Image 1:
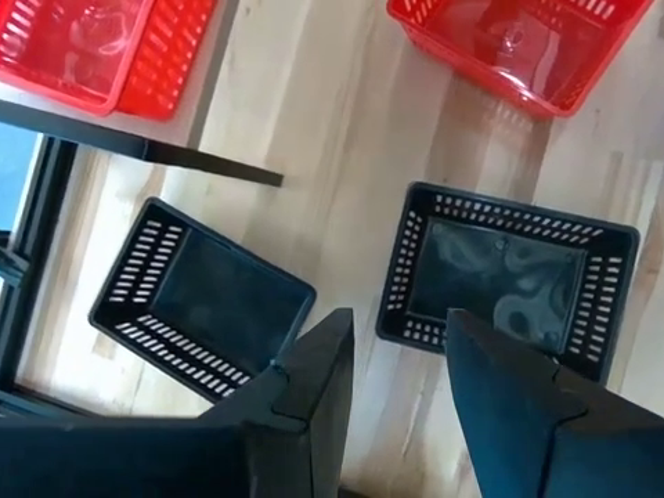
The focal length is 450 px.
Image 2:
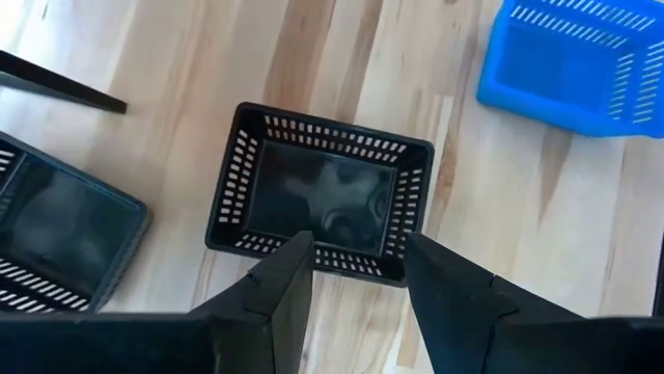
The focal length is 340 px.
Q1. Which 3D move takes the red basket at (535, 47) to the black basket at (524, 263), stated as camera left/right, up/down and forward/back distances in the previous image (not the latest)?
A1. 1.1 cm left / 17.5 cm down / 0.6 cm back

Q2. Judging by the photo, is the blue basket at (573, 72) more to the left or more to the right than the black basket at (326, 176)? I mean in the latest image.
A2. Right

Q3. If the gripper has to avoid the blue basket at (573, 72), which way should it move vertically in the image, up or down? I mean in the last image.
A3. Down

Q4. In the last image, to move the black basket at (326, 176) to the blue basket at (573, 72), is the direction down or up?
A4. Up

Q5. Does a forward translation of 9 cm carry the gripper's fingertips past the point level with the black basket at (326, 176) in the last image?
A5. No

